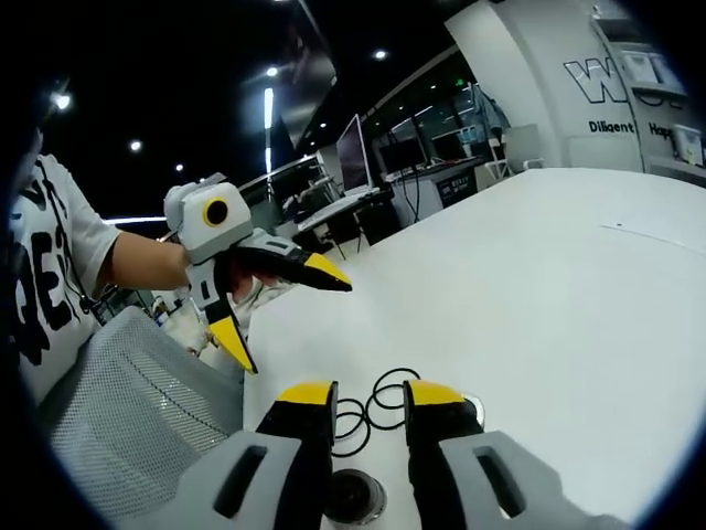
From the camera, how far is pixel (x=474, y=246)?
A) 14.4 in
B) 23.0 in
A) 14.4 in

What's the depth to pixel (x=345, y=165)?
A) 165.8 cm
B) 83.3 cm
B) 83.3 cm

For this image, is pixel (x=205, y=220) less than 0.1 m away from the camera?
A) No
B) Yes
A) No

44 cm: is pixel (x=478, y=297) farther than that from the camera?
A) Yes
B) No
B) No

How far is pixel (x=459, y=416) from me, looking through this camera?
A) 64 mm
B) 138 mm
A) 64 mm

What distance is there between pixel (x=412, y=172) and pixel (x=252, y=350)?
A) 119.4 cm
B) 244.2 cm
B) 244.2 cm

